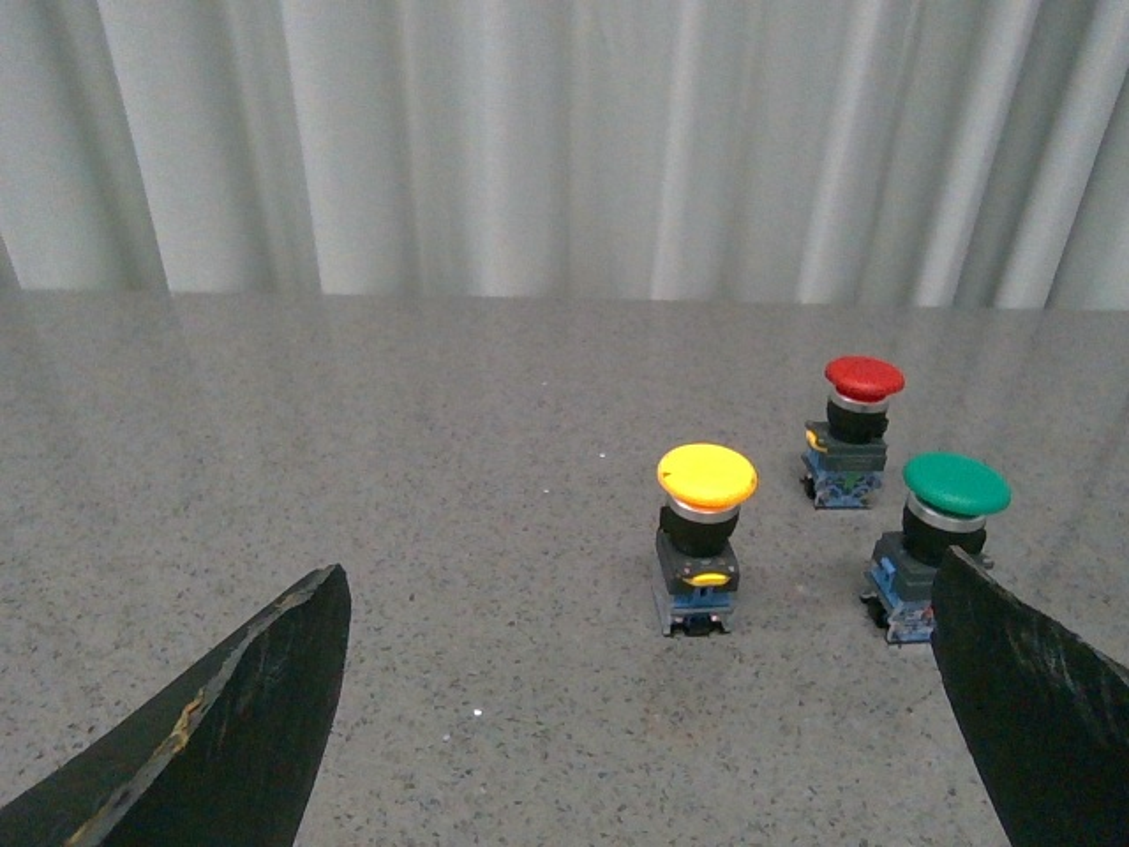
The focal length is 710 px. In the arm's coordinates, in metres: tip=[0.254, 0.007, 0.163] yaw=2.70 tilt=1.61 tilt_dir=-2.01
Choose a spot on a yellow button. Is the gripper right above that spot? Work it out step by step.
Yellow button: pixel (704, 535)
Where the gripper would land: below the image
Error right in the image ≈ 0.049 m
Error up in the image ≈ 0.145 m
Image right, in the arm's axes = (cos(yaw), sin(yaw)) = (cos(2.70), sin(2.70)) = (-0.904, 0.427)
Image up, in the arm's axes = (-sin(yaw), cos(yaw)) = (-0.427, -0.904)
Move = error right · image right + error up · image up = 0.049 · (-0.904, 0.427) + 0.145 · (-0.427, -0.904) = (-0.106, -0.110) m
Target = tip + move = (0.254, 0.007) + (-0.106, -0.110) = (0.148, -0.103) m
Distance to move = √((-0.106)² + (-0.110)²) = 0.153 m
Lined up (within 0.02 m)? 0.153 ≥ 0.02, so no
